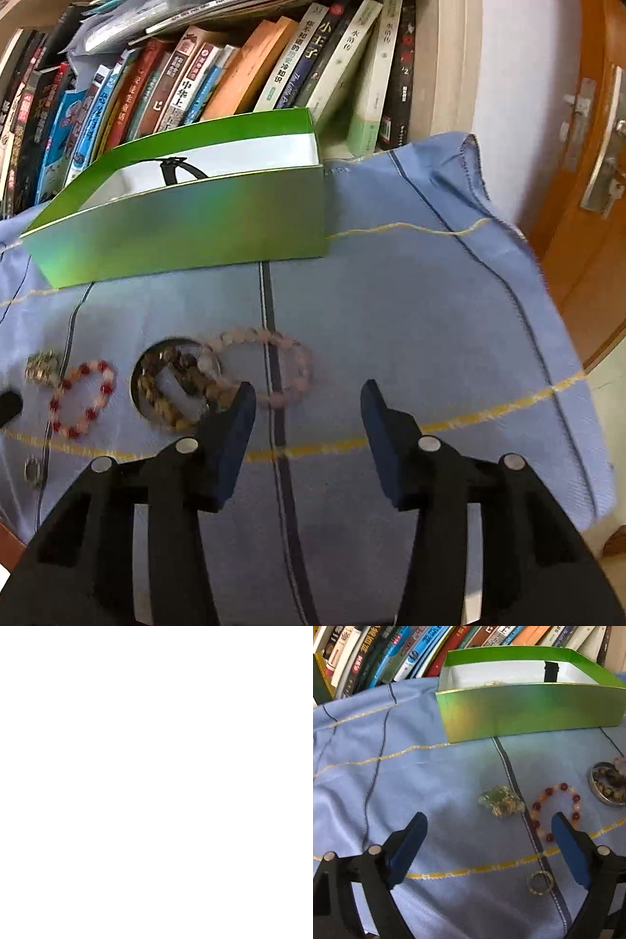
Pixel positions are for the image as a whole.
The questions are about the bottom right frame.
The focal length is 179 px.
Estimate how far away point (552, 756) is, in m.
0.20
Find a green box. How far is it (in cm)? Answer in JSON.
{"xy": [532, 711], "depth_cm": 20.2}
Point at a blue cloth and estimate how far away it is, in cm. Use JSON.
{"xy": [343, 770], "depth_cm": 20.4}
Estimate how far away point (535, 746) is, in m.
0.21
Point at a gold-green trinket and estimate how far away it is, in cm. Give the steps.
Position in the image: (500, 802)
Edge pixels: (480, 804), (519, 798)
Size in the image = sqrt((519 - 480)^2 + (804 - 798)^2) = 39 px
Physical size: about 3.8 cm
Depth = focal length * physical size / size in the image = 179 * 3.8 / 39 = 17.4 cm
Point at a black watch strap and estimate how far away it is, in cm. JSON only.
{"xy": [550, 669], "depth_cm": 21.3}
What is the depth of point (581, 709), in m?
0.20
